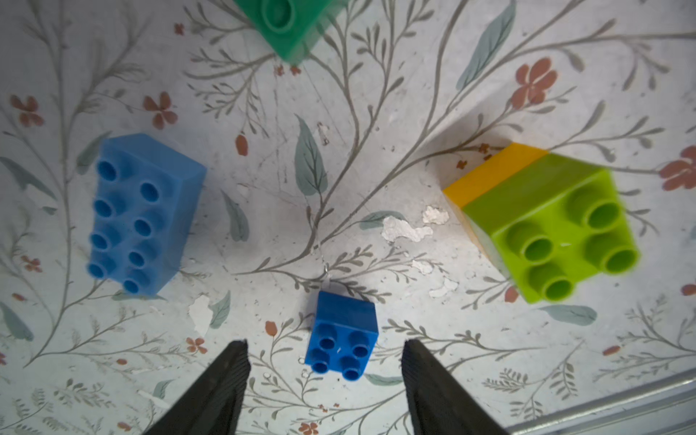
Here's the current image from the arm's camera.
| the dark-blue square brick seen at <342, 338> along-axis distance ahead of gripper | 1.8 cm. |
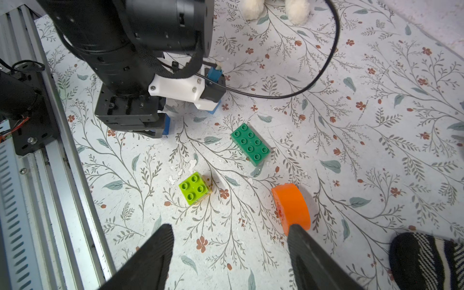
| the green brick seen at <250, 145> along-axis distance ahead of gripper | 17.1 cm. |
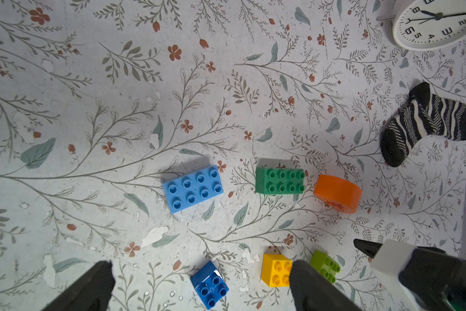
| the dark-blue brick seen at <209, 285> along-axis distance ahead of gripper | 7.5 cm. |
